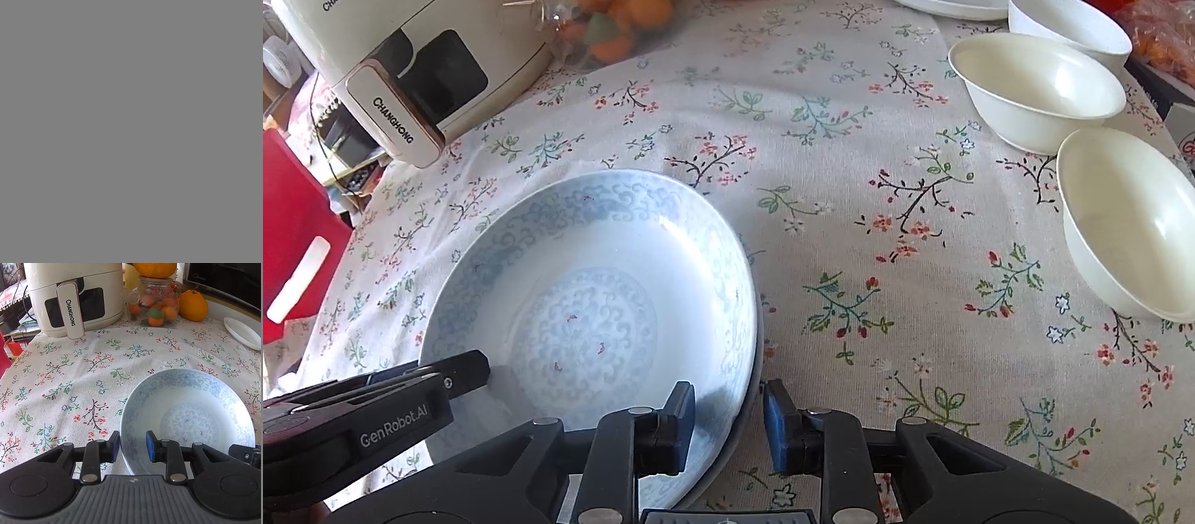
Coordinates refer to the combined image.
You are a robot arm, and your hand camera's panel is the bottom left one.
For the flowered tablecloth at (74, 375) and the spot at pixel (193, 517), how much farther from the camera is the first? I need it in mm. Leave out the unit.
209
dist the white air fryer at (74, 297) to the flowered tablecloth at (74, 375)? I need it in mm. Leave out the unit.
140
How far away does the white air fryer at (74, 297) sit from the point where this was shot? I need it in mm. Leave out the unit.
203
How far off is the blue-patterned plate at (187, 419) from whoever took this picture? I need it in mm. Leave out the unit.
179
